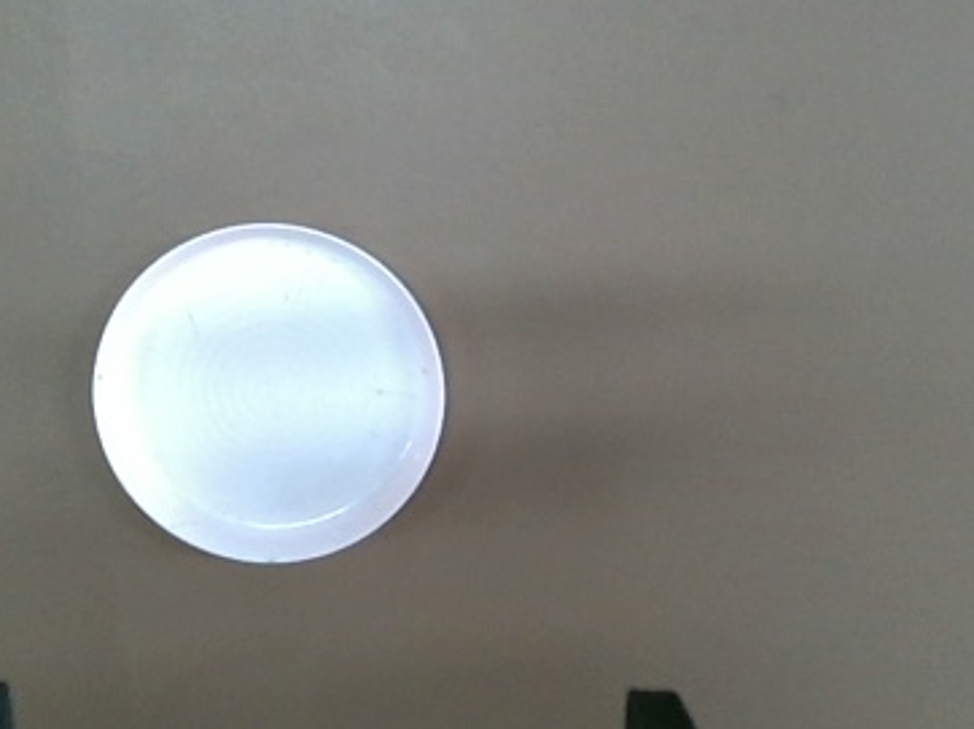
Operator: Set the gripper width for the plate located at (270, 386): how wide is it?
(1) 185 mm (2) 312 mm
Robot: (1) 185 mm
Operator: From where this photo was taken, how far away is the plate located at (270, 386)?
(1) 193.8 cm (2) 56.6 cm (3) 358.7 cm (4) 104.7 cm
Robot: (2) 56.6 cm
